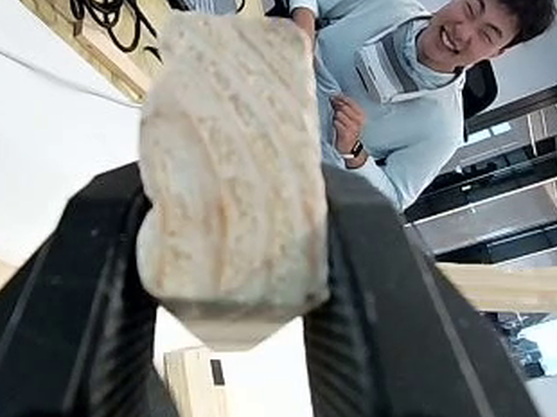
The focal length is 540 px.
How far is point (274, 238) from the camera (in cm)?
6.7
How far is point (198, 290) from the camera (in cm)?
6.5
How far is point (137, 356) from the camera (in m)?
0.068
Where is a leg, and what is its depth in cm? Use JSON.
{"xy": [227, 171], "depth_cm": 7.0}
